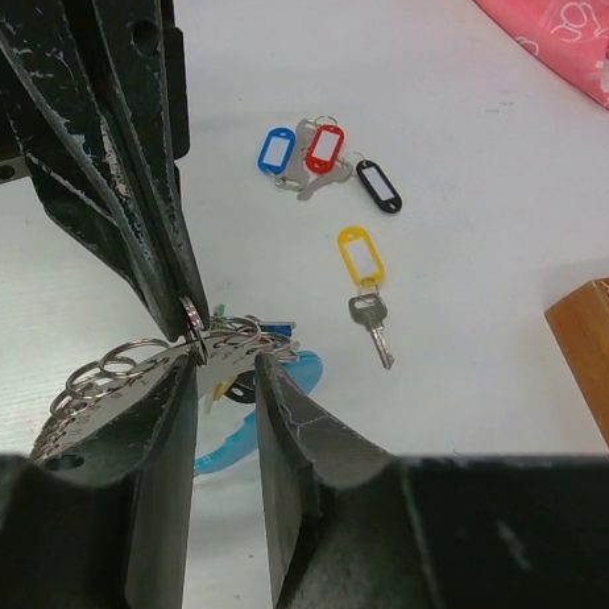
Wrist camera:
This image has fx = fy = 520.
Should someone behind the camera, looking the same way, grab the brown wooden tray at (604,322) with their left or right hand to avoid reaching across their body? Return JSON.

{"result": "right"}

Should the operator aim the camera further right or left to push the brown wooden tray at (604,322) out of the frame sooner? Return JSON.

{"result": "left"}

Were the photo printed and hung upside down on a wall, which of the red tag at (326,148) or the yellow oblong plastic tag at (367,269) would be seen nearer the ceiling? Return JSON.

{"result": "the yellow oblong plastic tag"}

